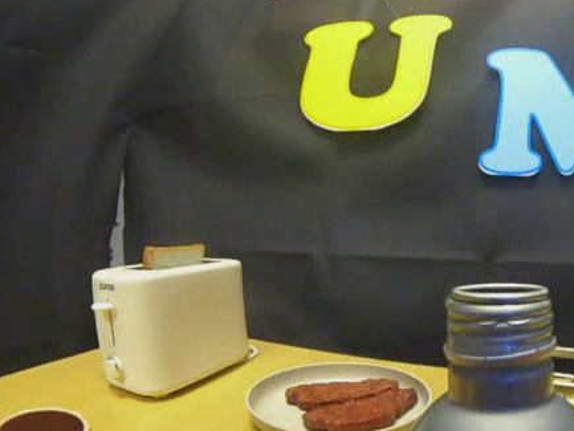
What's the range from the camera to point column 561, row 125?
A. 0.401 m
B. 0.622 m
B
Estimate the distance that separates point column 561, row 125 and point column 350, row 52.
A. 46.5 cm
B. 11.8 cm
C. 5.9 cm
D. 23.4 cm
A
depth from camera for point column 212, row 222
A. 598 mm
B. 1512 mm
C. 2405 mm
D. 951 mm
D
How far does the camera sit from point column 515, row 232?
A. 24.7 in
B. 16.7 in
A
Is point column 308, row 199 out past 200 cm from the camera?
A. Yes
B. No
B
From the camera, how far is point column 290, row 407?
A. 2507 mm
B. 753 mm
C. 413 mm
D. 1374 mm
C
